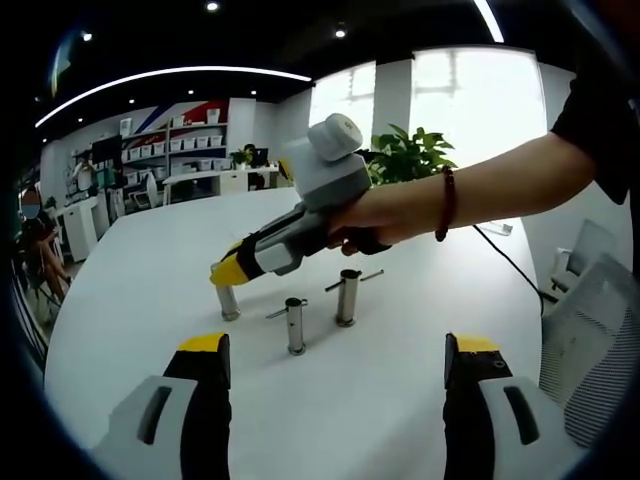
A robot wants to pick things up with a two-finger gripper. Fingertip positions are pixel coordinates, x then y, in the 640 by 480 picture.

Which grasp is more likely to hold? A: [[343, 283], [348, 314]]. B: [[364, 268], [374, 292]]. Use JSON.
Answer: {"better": "A", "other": "misses"}

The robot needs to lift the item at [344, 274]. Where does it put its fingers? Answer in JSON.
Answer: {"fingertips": [[320, 298], [372, 296]]}

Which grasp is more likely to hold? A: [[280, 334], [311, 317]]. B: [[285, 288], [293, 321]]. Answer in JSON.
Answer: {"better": "A", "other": "finger_hits_object"}

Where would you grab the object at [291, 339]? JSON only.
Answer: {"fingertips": [[270, 318], [320, 338]]}

